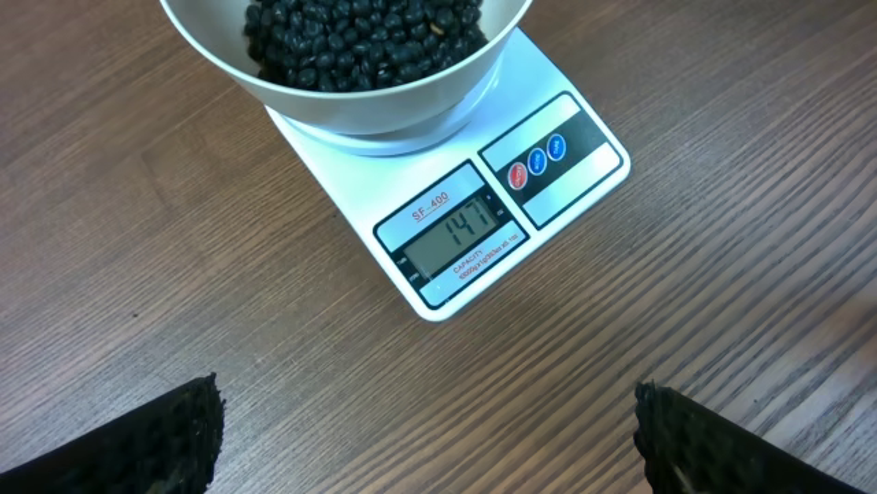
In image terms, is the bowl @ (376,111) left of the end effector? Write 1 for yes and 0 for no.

1

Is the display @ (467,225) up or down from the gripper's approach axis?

down

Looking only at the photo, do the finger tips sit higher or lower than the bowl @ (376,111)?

lower

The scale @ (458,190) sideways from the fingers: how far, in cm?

1.0 cm right

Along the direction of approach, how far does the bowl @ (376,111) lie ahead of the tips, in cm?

approximately 11.6 cm

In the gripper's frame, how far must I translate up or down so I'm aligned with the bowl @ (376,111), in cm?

4.2 cm up

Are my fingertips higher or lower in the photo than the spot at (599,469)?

higher

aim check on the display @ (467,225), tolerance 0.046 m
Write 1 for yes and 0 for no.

1

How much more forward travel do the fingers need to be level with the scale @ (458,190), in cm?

approximately 16.3 cm

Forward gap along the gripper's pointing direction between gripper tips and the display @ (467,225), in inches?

approximately 6.0 in

